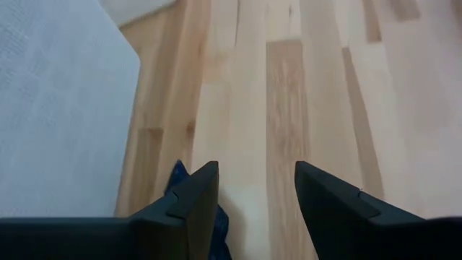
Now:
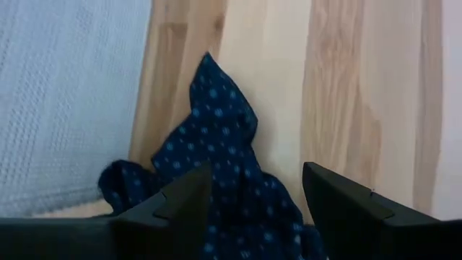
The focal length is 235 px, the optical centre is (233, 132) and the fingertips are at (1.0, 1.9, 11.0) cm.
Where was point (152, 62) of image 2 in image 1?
[132, 163]
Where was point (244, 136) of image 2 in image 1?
[215, 236]
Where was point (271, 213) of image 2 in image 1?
out of view
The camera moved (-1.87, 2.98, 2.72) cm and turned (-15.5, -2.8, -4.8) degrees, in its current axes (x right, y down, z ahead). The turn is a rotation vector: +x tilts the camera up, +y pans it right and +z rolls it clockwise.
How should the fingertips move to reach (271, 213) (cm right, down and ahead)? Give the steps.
Same point in image 1: out of view, so can't triangulate
Depth by eye ≈ 18.6 cm
Right of the camera = (x - centre x) × depth / focal length = (271 - 233) × 18.6 / 235 = 3.0 cm
Down from the camera = (y - centre y) × depth / focal length = (213 - 132) × 18.6 / 235 = 6.4 cm
From the fingertips = (right, down, depth) - fingertips = (3.0, 6.4, 18.6) - (1.0, 1.9, 11.0) = (2.0, 4.5, 7.6) cm
Would the fingertips close on that exact spot? no
